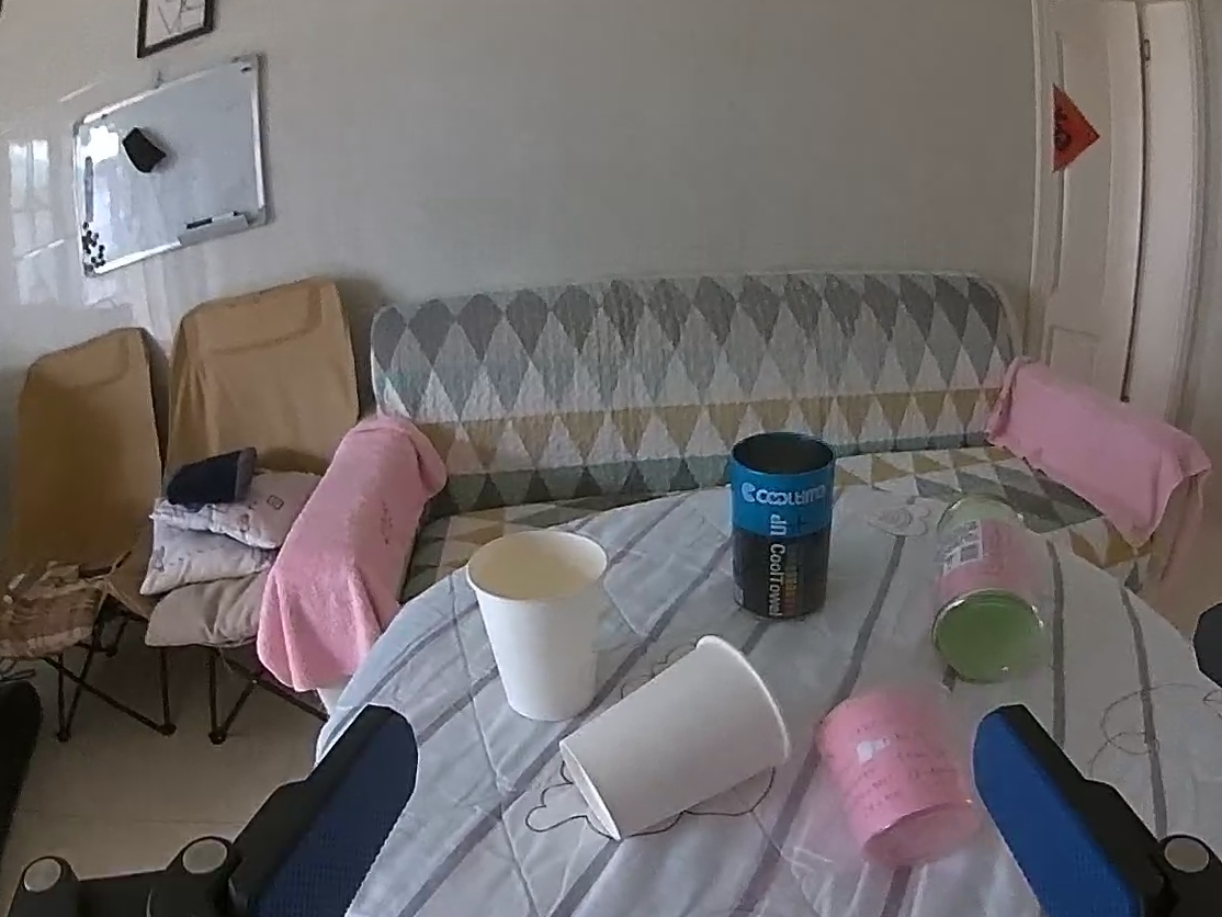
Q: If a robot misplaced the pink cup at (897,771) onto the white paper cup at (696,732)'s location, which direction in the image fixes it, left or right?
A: Right.
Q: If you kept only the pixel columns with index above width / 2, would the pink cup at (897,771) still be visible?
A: Yes.
